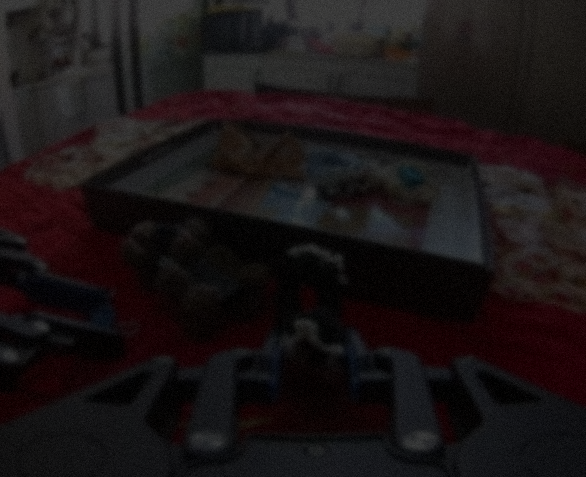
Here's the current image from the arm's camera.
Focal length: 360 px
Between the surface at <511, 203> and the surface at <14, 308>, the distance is 45.1 cm.
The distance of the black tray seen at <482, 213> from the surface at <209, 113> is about 52.3 cm.
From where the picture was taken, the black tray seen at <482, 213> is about 23.9 cm away.
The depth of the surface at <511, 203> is 32.6 cm.
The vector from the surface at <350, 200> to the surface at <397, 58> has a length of 175.2 cm.
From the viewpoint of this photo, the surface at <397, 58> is 171.0 cm away.
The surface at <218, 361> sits 8.8 cm from the camera.
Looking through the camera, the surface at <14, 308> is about 19.5 cm away.
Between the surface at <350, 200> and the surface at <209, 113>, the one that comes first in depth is the surface at <350, 200>.
